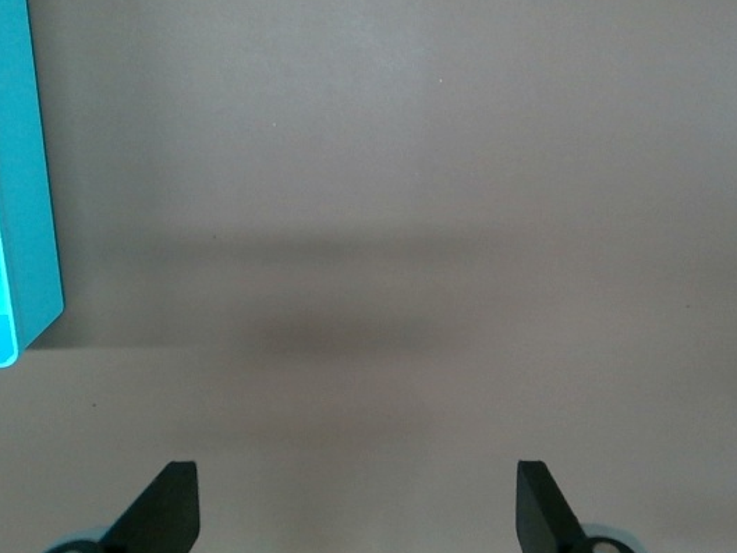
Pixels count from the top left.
<question>What distance separates the teal bin at (27, 204) from the camera?</question>
<answer>Roughly 47.5 centimeters from the viewpoint.</answer>
<question>what depth is the spot at (247, 414) at</question>
<answer>I'd say 59.6 centimeters.</answer>
<question>Is the spot at (286, 478) farther from the camera than the spot at (102, 542), or is it the other way around?</question>
<answer>The spot at (286, 478), by depth.</answer>
<question>Find the distance between the spot at (718, 255) and the camera.</question>
<answer>Roughly 57.8 centimeters from the viewpoint.</answer>
<question>The spot at (556, 447) to the teal bin at (27, 204), how far?</question>
<answer>Around 60.4 centimeters, point to point.</answer>
<question>How far away does the spot at (385, 414) sit from the point where this was shot?</question>
<answer>The depth is 60.7 centimeters.</answer>
<question>dist the spot at (385, 414) to the spot at (247, 414)?</question>
<answer>Roughly 15.1 centimeters in a straight line.</answer>
<question>For this image, determine the depth of the spot at (605, 284).</question>
<answer>Depth: 57.9 centimeters.</answer>
